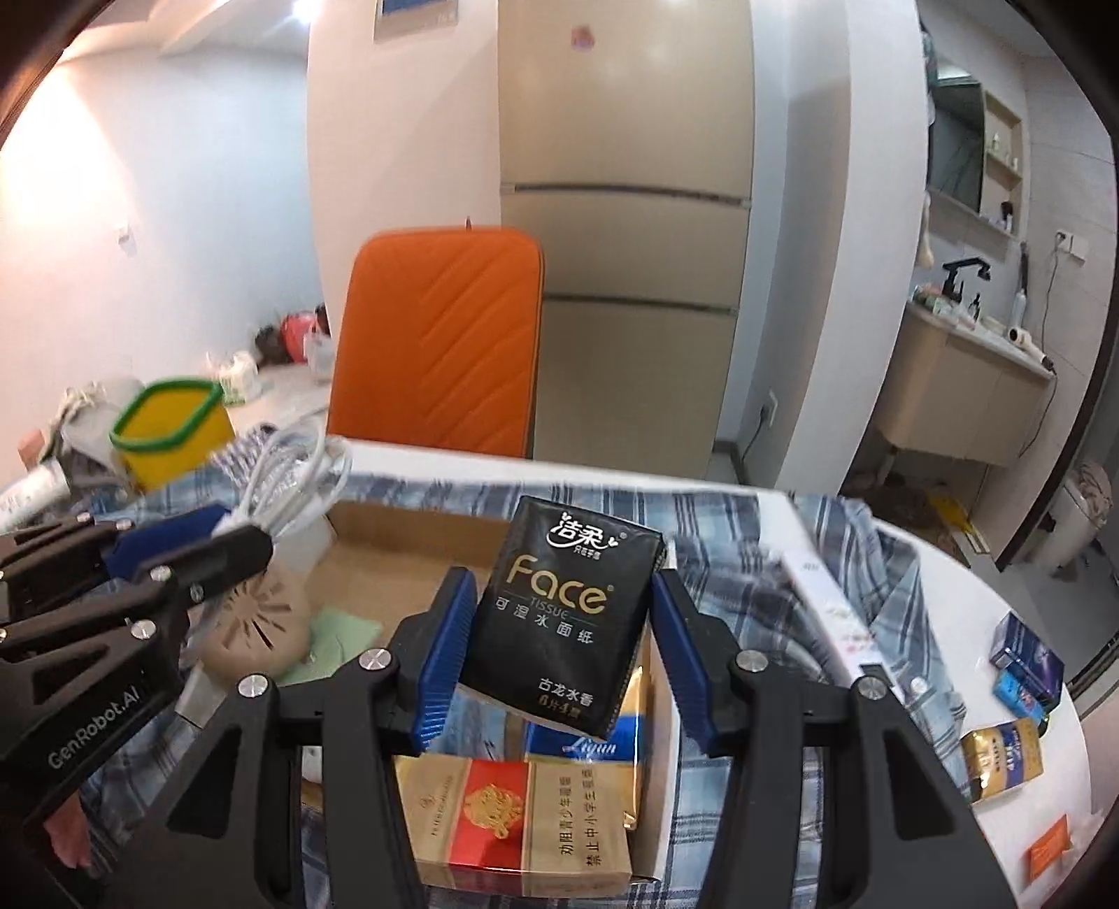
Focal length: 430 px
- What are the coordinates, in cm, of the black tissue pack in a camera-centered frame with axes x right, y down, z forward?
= (0.1, 4.0, 11.2)
